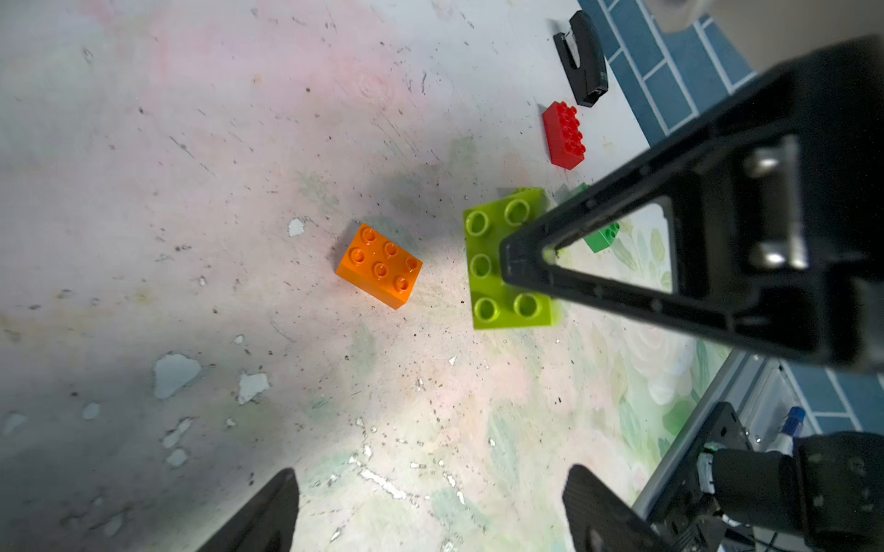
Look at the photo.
Which of the orange brick at pixel (379, 267) or the lime-green studded plastic brick at pixel (504, 305) could the wrist camera touch with a shorter straight move?
A) the lime-green studded plastic brick
B) the orange brick
Answer: A
If the orange brick at pixel (379, 267) were picked up and set down right beside the lime-green studded plastic brick at pixel (504, 305), would it have moved mostly toward the camera or away from the camera?
A) away from the camera
B) toward the camera
Answer: B
